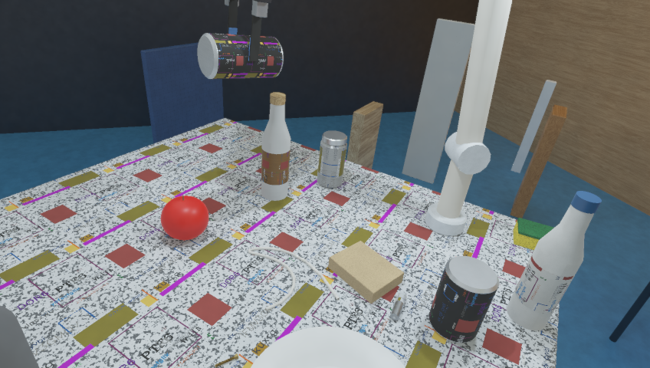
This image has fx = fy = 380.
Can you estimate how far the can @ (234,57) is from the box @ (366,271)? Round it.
40 centimeters
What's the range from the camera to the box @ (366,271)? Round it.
64 centimeters
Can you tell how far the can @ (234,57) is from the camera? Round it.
57 centimeters
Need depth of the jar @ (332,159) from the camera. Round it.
86 centimeters
